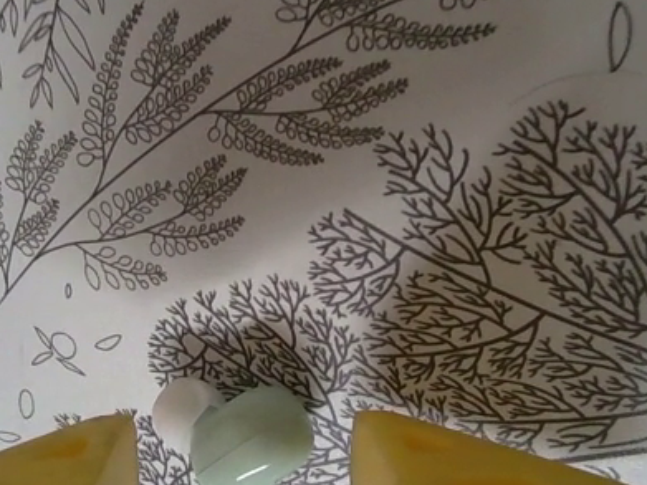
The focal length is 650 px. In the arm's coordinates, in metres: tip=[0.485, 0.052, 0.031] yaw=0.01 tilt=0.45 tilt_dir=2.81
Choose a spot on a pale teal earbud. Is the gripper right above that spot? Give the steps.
Pale teal earbud: at (244, 444)
Spot straight below the gripper: (253, 429)
Gap right in the image ≈ -0.001 m
Gap up in the image ≈ -0.002 m
Image right, in the arm's axes = (cos(yaw), sin(yaw)) = (cos(0.01), sin(0.01)) = (1.000, 0.010)
Image up, in the arm's axes = (-sin(yaw), cos(yaw)) = (-0.010, 1.000)
Move = gap right × image right + gap up × image up = -0.001 × (1.000, 0.010) + (-0.002) × (-0.010, 1.000) = (-0.001, -0.002) m
Target = tip + move = (0.485, 0.052) + (-0.001, -0.002) = (0.484, 0.050) m
Distance to move = √((-0.001)² + (-0.002)²) = 0.002 m
Lined up (within 0.02 m)? 0.002 < 0.02, so yes
